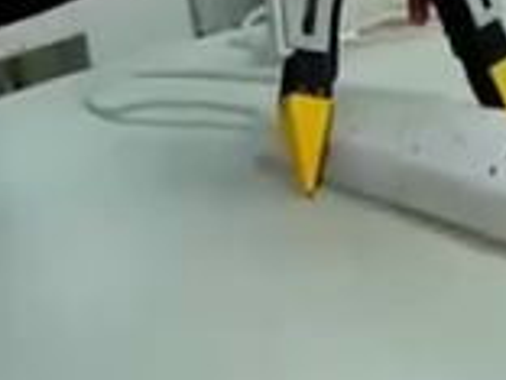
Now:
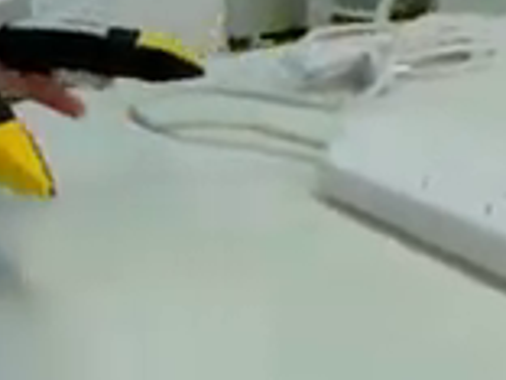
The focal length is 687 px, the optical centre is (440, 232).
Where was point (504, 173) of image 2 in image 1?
[434, 116]
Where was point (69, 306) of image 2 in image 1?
[17, 279]
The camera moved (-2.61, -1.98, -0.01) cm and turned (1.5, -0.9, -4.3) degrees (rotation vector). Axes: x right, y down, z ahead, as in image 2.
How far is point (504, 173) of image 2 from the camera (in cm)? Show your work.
Same point in image 1: (434, 116)
Lens distortion: small
Without the rotation = (434, 116) rotated by (-1.5, 0.9, 4.3) degrees = (453, 135)
Shift in x = 453 - 504 = -51 px
Pixels from centre = 453 - 440 = 13 px
Depth = (focal length * move right - pixels from centre * move ahead) / shift = (687 * (-2.61) - 13 * (-0.01)) / (-51) = (-1793.07 - (-0.13)) / (-51) = -1792.94 / (-51) = 35.2 cm
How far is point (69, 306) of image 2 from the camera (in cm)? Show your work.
Same point in image 1: (17, 279)
Lens distortion: too large to triangulate
Depth ≈ 28.7 cm
